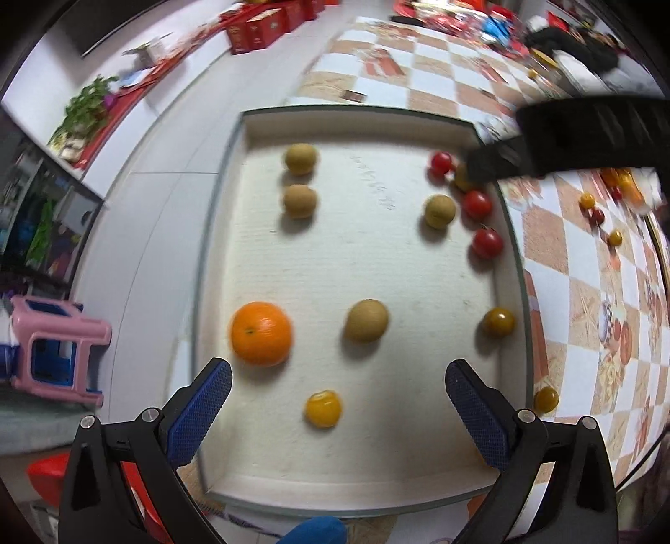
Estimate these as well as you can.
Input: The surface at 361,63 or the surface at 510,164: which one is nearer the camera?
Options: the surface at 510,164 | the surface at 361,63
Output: the surface at 510,164
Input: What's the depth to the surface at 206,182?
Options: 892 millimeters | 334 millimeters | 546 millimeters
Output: 892 millimeters
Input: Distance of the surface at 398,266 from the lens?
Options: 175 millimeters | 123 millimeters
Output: 175 millimeters
